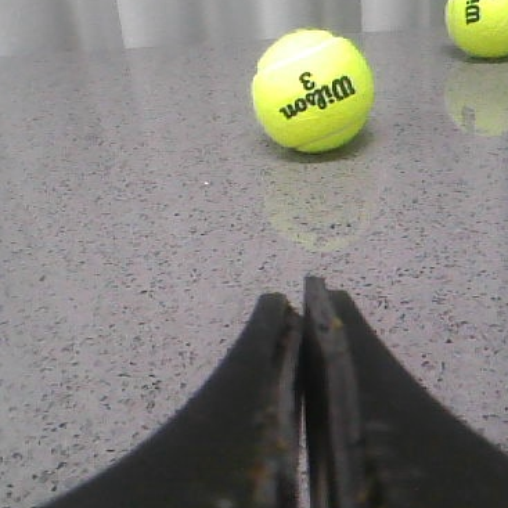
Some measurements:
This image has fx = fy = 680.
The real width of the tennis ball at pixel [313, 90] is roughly 6.6 centimetres.
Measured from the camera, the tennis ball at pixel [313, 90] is 34.5 centimetres away.
